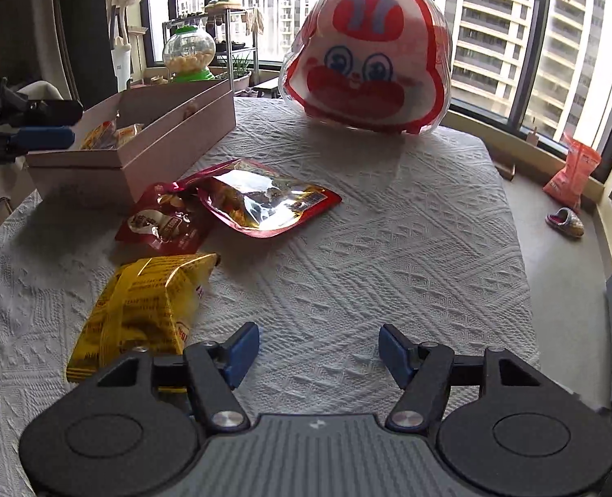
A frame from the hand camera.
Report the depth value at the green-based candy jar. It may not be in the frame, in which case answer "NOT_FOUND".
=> Maybe 36.1 cm.
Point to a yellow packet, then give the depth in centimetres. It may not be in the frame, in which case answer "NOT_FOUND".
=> <146, 304>, 13.4 cm
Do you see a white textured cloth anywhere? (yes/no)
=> Yes
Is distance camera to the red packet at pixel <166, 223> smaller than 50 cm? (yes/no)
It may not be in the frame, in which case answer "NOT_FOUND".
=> Yes
